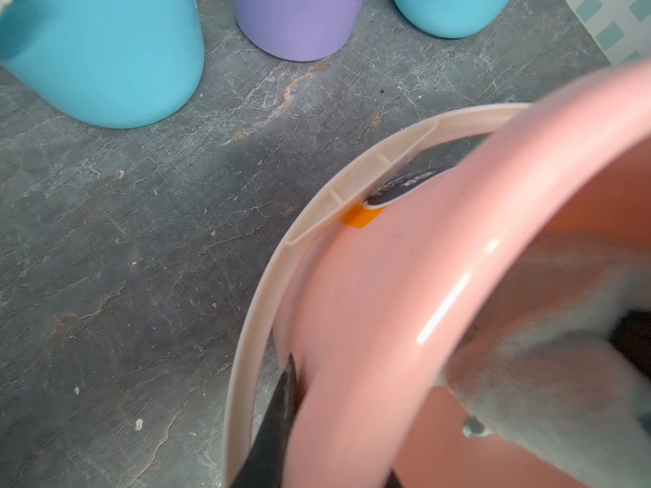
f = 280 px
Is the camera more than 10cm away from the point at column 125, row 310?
yes
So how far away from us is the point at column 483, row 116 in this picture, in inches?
about 4.2in
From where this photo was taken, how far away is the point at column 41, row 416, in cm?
about 22.0cm
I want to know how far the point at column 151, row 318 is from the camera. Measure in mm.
about 251mm
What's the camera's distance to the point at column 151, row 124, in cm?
about 29.1cm
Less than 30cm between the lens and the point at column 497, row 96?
no
